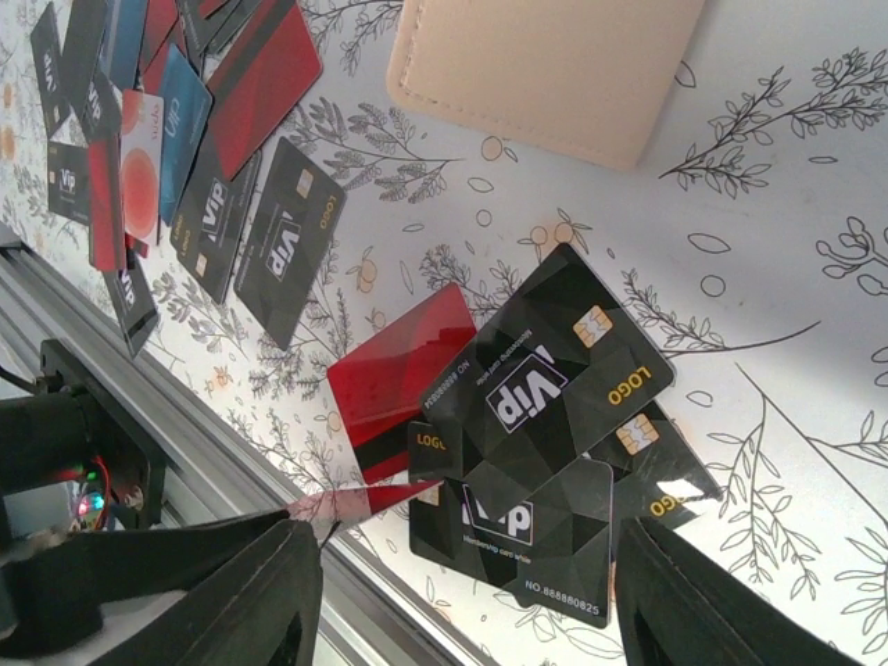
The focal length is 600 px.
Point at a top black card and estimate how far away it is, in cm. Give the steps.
Pixel: (561, 368)
Edge pixels: (483, 328), (586, 450)
Size in pixels = √((586 − 483)² + (450 − 328)²) = 160 px
Physical size ≈ 5.3 cm
Distance = focal length × physical size ÷ size in pixels = 600 × 5.3 ÷ 160 = 19.9 cm
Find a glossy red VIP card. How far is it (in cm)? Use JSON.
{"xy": [380, 378], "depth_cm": 24.1}
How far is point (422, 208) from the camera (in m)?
0.219
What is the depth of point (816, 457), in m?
0.145
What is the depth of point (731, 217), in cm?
15.2
